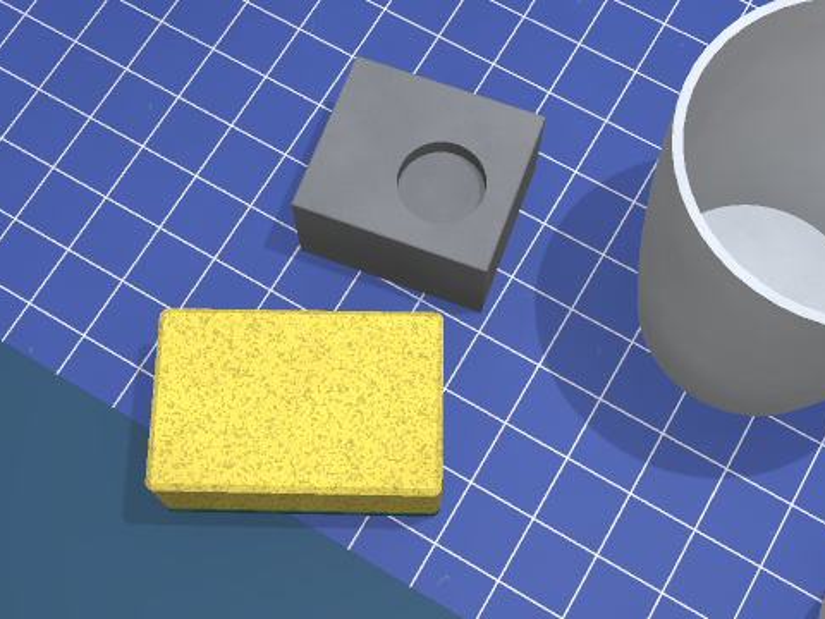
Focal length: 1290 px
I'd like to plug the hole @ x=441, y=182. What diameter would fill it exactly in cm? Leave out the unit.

3.0

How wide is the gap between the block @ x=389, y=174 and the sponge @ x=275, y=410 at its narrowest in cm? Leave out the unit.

1.7

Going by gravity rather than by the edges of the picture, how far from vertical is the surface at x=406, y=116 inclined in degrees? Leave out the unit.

90

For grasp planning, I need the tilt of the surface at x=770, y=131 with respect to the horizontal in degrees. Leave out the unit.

84

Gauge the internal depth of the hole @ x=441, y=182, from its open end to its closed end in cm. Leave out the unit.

0.8

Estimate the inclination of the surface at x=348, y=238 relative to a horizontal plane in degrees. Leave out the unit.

90

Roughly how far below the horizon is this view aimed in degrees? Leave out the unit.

71

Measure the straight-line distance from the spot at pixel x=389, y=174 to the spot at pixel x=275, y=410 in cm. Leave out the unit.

8.7

